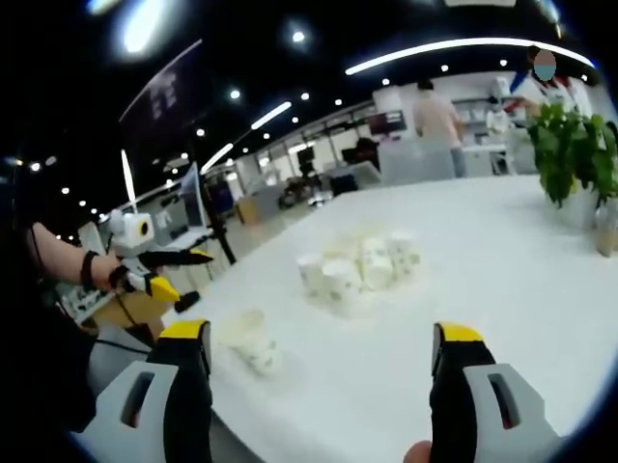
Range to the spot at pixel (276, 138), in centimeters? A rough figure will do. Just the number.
504
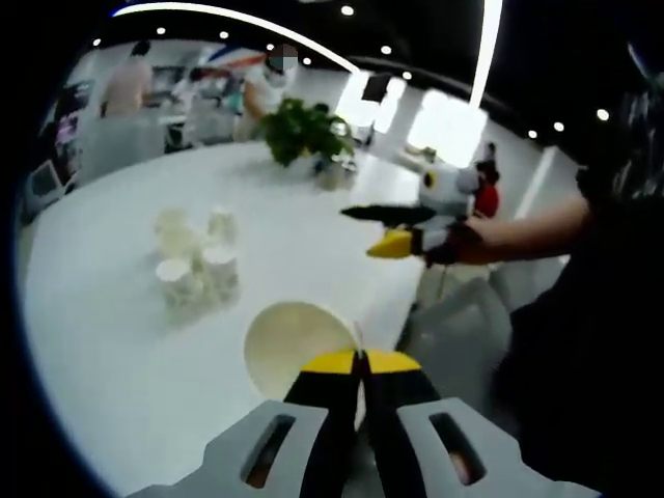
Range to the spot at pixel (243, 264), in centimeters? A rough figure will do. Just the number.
38
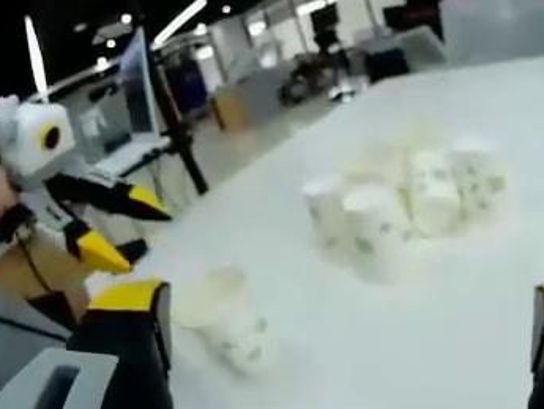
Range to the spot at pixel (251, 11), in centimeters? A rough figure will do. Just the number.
490
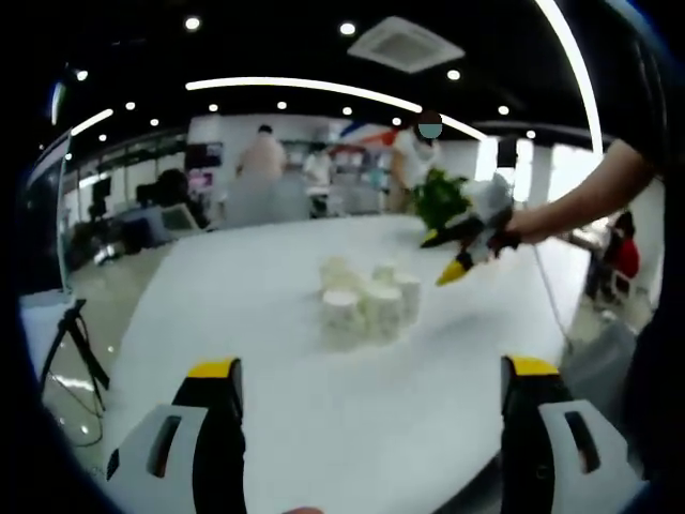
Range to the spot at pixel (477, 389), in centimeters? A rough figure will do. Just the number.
27
